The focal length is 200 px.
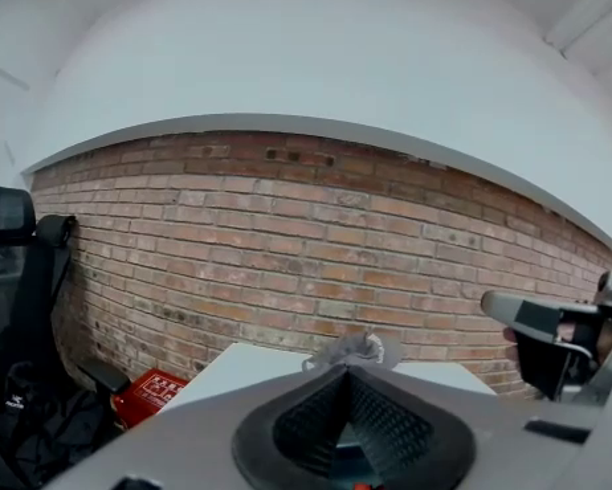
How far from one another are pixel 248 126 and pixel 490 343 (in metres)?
1.18

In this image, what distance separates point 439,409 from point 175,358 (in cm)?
93.8

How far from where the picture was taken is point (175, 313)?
0.69 metres

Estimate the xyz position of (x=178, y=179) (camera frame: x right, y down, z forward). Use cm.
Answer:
(-48.8, -25.2, 71.5)

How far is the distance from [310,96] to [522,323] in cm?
65.6

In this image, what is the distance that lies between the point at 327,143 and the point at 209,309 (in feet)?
2.26

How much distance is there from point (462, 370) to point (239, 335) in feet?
2.63

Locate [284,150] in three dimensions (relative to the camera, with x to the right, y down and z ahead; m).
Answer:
(-0.080, -0.319, 0.661)

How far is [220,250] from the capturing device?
66.9 centimetres

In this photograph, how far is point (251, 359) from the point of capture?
1.768 feet

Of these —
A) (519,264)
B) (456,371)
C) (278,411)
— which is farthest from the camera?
(519,264)

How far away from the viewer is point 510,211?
21.22 inches

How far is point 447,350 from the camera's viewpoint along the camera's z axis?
0.54 metres

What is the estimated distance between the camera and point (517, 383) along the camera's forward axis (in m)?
0.47

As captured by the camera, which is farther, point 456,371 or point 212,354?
point 212,354

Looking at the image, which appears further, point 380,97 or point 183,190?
point 183,190

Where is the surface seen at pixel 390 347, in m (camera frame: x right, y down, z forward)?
(0.232, 0.292, 0.487)

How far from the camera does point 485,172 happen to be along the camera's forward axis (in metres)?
0.49

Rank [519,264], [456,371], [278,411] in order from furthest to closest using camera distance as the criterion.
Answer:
1. [519,264]
2. [456,371]
3. [278,411]

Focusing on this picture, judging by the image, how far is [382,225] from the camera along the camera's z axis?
60.4 cm

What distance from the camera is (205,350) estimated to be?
2.165ft

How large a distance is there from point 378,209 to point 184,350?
2.856 feet

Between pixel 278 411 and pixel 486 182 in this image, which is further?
pixel 486 182
